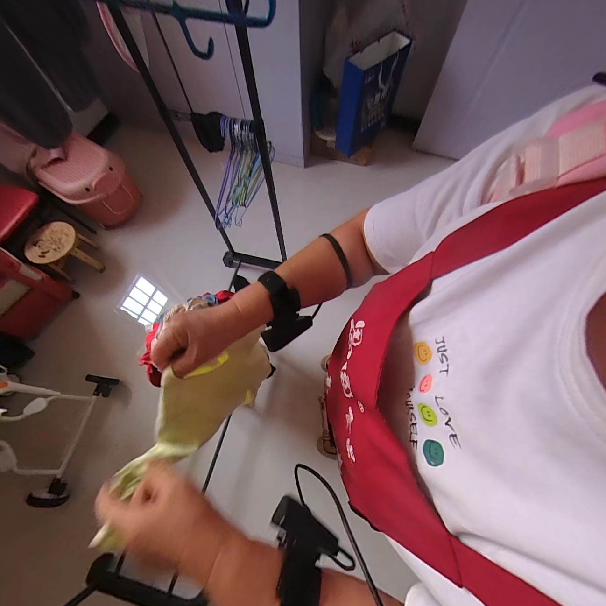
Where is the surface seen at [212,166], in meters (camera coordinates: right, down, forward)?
(-0.297, -0.449, 0.877)

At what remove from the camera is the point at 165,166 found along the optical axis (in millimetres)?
1608

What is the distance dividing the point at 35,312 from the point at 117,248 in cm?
54.5

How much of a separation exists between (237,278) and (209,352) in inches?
50.23

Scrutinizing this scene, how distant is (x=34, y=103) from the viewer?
440 millimetres

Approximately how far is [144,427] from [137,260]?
3.515ft

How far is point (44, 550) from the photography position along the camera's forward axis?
105.2 centimetres

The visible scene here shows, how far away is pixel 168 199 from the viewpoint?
5.417 ft

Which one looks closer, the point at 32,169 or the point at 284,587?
the point at 284,587

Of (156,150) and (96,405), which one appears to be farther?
(156,150)

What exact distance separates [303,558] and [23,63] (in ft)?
2.508

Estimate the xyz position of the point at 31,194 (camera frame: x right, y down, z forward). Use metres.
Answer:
(-1.407, -0.560, 1.383)

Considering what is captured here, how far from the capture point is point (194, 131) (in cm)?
75.9

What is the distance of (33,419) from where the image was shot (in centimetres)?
107.4

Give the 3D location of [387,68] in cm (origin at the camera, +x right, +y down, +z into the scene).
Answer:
(44.7, -123.7, 140.7)

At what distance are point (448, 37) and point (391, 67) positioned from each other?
3.111 ft

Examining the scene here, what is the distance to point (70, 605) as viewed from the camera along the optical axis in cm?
79.6

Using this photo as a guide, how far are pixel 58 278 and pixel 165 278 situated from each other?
678 mm

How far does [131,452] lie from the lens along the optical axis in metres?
1.309

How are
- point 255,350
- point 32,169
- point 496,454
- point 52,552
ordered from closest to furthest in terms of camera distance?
point 496,454
point 255,350
point 52,552
point 32,169

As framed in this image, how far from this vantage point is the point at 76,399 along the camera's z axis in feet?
3.844

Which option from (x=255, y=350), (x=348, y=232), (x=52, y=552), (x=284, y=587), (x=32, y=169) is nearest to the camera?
(x=284, y=587)

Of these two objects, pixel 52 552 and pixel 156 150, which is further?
pixel 156 150
